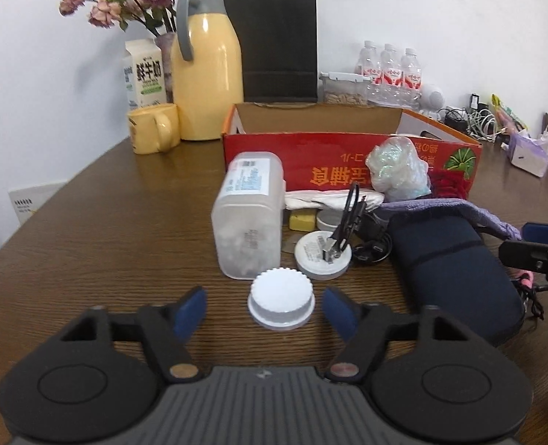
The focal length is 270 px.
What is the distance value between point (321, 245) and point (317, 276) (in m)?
0.025

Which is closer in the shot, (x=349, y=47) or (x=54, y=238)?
(x=54, y=238)

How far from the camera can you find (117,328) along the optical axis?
3.23 inches

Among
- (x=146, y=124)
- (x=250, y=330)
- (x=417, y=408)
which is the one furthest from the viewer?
(x=146, y=124)

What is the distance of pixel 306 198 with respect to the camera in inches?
9.28

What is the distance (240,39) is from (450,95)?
0.657 m

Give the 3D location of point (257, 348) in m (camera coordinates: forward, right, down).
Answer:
(0.142, -0.009, 0.071)

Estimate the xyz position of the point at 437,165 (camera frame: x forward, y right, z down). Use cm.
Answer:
(28.2, 19.7, -6.9)

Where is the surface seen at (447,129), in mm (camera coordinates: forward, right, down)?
(343, 267, -142)

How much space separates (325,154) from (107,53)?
740 millimetres

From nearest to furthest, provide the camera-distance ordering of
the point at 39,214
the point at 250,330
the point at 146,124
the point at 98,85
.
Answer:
the point at 250,330, the point at 39,214, the point at 146,124, the point at 98,85

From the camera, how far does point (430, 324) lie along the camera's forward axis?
3.09 inches

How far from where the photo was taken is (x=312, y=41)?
0.511m

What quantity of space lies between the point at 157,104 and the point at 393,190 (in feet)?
1.724

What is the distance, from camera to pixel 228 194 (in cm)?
16.3

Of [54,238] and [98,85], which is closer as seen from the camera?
[54,238]

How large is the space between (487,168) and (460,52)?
498mm

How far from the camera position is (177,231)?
24.0cm

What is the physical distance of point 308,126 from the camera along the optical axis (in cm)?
46.9

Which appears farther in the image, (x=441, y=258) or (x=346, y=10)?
(x=346, y=10)

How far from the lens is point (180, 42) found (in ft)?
1.199

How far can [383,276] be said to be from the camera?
0.615 ft

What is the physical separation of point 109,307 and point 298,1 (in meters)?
0.648
